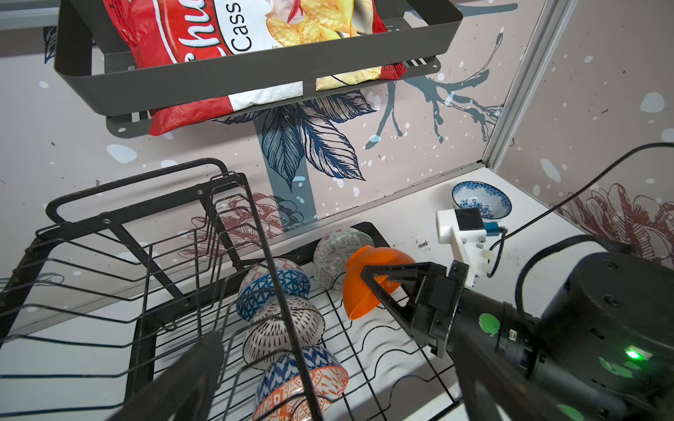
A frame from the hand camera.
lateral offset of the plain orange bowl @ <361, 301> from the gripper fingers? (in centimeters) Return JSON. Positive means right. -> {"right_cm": 3.4}
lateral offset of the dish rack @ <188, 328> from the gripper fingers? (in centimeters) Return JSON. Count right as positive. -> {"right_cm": -24.8}
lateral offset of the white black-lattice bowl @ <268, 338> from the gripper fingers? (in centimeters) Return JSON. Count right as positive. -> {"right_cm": -9.0}
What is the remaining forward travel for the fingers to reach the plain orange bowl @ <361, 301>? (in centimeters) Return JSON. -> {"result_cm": 15.9}
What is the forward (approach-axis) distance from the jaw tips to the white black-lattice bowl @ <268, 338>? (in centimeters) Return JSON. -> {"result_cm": 14.6}
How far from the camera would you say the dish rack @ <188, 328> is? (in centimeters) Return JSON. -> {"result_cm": 39.9}
